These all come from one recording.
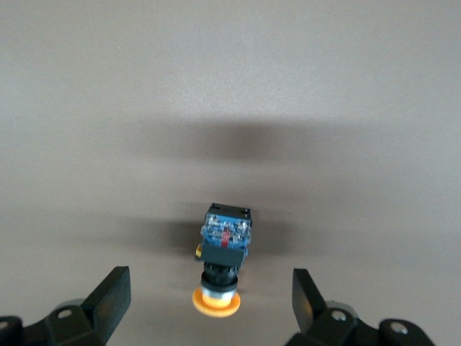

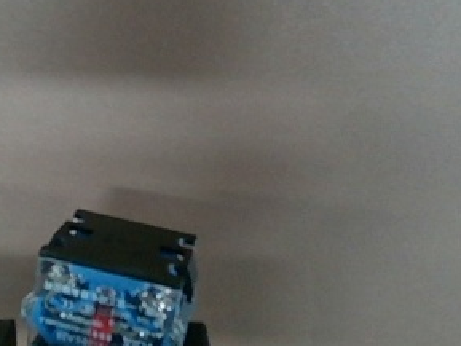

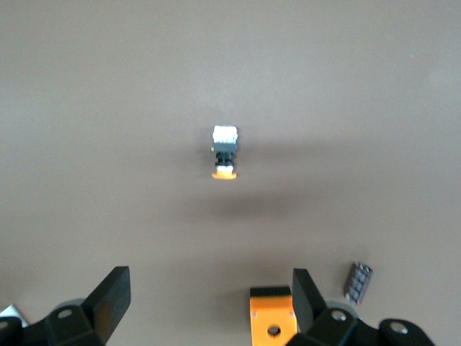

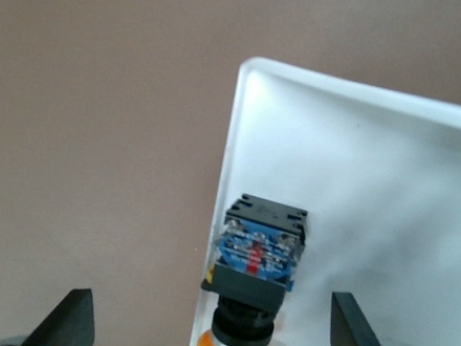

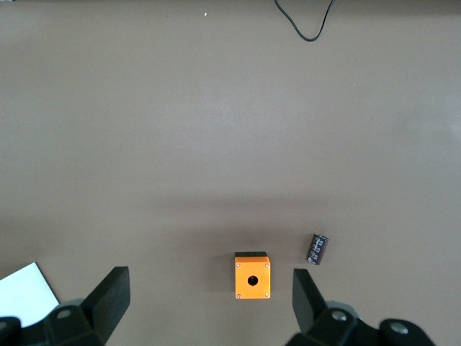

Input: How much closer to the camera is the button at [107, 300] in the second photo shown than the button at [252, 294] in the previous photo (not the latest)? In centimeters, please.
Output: 3.7
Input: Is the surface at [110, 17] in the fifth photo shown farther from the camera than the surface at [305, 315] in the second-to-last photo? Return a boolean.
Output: true
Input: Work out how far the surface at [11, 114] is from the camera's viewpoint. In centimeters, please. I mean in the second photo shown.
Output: 17.4
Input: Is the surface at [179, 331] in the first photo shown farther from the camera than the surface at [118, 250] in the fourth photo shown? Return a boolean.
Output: false
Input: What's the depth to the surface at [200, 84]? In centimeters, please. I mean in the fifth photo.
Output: 59.7
